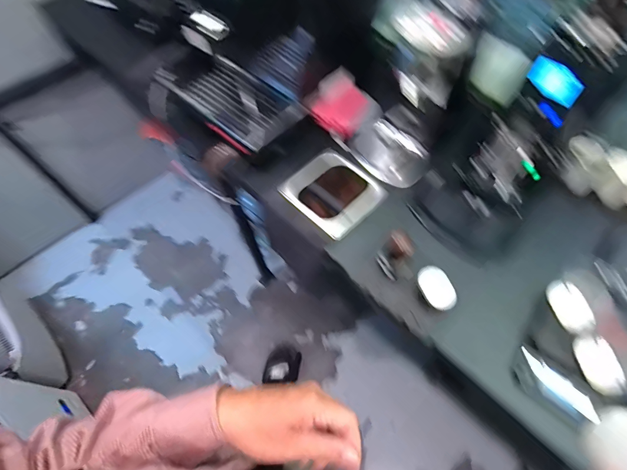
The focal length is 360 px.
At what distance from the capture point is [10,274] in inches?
67.09

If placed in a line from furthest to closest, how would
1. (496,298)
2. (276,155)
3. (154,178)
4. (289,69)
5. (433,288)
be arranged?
(154,178)
(276,155)
(289,69)
(496,298)
(433,288)

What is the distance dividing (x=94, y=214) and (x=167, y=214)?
32.8cm

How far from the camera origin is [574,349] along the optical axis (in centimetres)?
58.0

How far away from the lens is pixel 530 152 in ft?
2.04

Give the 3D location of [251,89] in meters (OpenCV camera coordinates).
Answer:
(-0.131, -0.315, 0.788)

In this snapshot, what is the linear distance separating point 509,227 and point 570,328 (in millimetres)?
251

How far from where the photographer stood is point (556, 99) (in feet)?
1.77

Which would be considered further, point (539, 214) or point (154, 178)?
point (154, 178)

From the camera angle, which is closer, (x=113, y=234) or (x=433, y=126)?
(x=433, y=126)

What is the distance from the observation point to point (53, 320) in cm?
163.3

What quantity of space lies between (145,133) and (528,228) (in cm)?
157.6

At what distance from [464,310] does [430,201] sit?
0.25m

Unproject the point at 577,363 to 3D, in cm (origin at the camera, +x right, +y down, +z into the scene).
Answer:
(45.4, 22.1, 57.6)

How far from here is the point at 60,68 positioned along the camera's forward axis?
1.26 meters

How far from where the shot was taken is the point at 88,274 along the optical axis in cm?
173.0

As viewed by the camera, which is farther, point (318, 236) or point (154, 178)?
point (154, 178)

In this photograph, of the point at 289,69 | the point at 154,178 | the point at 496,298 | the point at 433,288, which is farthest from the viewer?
the point at 154,178

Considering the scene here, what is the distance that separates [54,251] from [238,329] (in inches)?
37.42

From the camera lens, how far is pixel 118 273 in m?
1.76

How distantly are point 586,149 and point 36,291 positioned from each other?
219.2 cm

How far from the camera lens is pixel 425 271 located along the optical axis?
0.65 metres

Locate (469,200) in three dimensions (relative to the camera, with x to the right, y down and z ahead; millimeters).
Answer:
(355, -78, 783)
